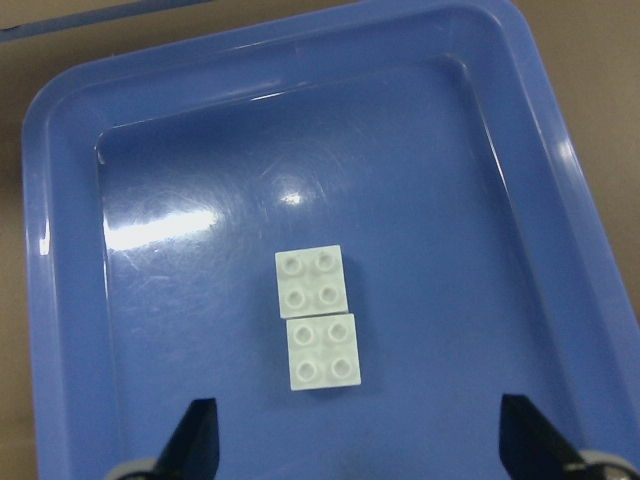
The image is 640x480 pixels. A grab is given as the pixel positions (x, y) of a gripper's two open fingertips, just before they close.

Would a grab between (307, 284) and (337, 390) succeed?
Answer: No

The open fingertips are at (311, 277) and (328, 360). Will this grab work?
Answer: No

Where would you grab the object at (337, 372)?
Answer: [[263, 327], [375, 308]]

